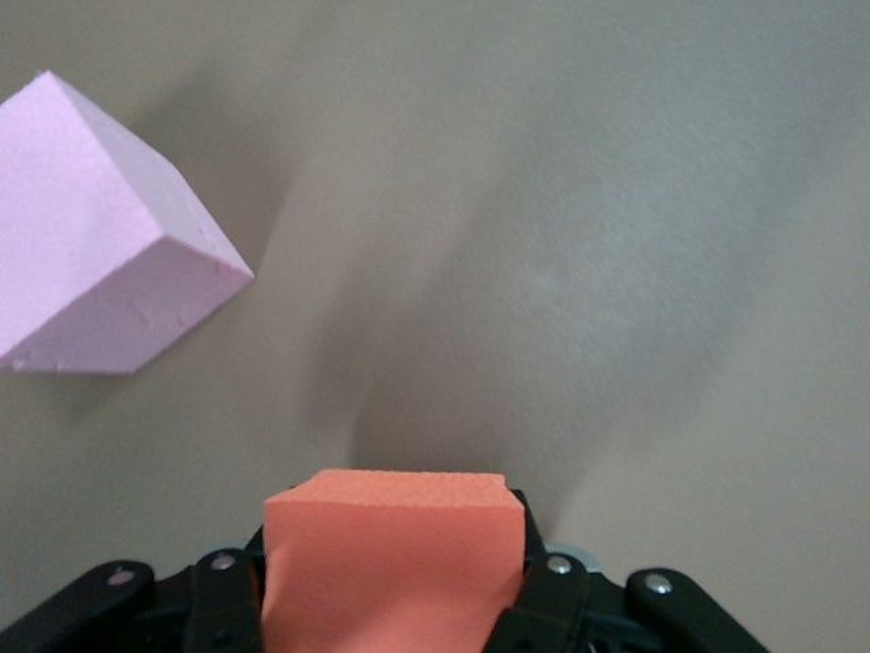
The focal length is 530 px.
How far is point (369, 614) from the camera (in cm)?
11.7
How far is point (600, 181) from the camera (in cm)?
19.6
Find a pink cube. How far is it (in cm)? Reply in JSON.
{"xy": [103, 238], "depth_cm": 14.2}
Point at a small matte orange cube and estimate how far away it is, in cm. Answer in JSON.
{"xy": [392, 554], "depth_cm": 11.8}
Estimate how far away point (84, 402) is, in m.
0.203
